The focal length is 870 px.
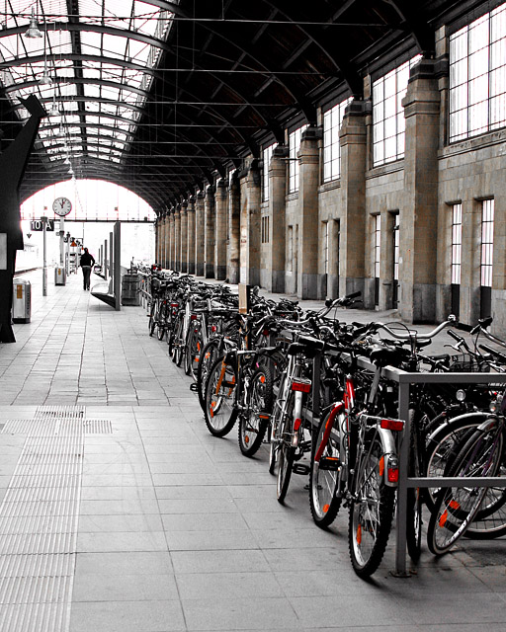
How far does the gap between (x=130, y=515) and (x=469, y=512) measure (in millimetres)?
1960

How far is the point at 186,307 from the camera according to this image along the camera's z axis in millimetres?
13594

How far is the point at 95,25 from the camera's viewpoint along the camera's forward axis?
29.3m

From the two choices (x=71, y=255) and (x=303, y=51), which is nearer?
(x=303, y=51)

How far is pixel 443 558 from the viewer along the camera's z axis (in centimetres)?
459

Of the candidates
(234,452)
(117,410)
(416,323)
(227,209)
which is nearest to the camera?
(234,452)

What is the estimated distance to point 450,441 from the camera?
4.63 metres

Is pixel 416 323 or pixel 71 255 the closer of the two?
pixel 416 323

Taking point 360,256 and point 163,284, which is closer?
point 163,284

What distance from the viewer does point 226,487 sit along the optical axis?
5934 millimetres

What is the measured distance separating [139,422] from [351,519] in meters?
4.13

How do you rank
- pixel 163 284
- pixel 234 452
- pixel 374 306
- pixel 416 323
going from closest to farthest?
pixel 234 452 → pixel 163 284 → pixel 416 323 → pixel 374 306

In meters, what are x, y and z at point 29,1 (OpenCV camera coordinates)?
(-7.49, -10.54, 29.06)

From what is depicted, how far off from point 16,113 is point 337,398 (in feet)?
153

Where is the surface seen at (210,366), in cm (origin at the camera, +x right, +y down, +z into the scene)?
(-42, 50, 855)

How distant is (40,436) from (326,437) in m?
3.30

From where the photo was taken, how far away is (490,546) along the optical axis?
4.81 metres

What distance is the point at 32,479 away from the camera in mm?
6000

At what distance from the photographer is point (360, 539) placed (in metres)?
4.36

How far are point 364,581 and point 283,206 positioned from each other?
104 feet

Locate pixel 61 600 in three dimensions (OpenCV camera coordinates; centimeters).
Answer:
(-84, 125, 381)

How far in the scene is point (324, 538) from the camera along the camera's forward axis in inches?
193

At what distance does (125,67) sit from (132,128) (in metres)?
26.6
